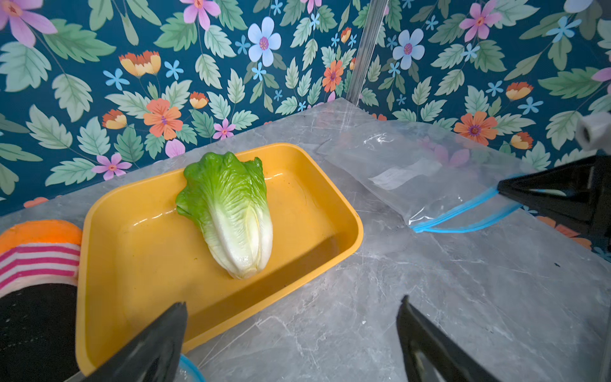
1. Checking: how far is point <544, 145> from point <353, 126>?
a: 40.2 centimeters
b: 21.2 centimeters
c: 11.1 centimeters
a
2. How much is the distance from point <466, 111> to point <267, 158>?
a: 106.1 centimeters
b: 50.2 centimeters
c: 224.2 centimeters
b
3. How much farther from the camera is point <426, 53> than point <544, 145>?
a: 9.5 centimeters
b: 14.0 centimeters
a
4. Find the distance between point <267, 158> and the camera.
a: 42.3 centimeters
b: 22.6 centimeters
a
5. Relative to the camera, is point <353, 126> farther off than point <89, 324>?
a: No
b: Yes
b
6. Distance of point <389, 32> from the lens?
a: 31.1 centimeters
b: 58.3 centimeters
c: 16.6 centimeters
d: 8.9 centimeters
b
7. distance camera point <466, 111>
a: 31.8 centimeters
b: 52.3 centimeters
b
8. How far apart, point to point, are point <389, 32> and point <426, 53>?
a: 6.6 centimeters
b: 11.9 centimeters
b
